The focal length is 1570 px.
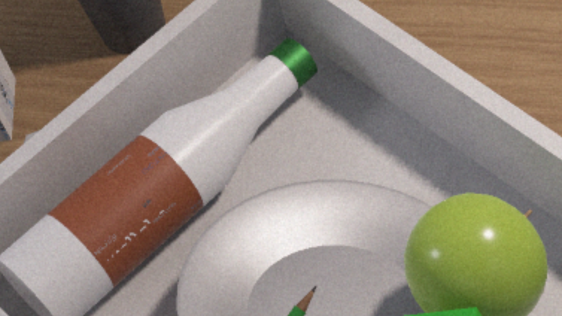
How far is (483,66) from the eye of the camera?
1.029 meters

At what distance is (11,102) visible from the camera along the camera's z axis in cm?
107.5

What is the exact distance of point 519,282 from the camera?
84.1 cm

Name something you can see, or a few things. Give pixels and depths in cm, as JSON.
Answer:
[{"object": "bottle", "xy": [146, 193], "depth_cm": 94.9}]

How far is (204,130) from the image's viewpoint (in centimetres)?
96.6

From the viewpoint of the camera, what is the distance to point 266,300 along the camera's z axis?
923 millimetres
